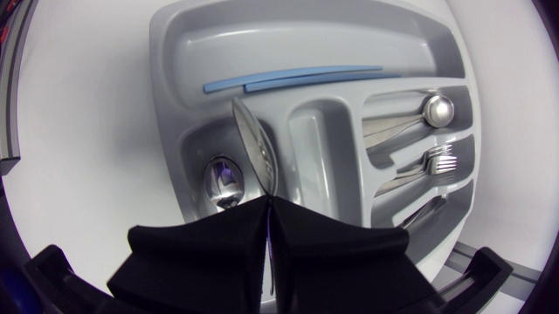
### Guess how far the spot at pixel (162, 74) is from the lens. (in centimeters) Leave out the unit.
10.3

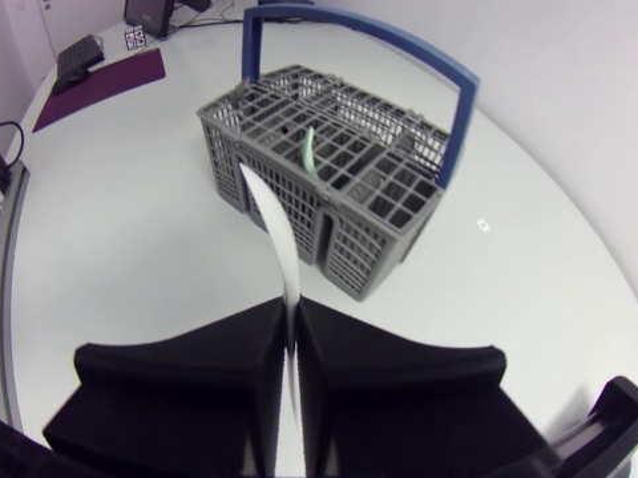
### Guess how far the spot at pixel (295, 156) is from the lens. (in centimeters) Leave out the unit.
23.3

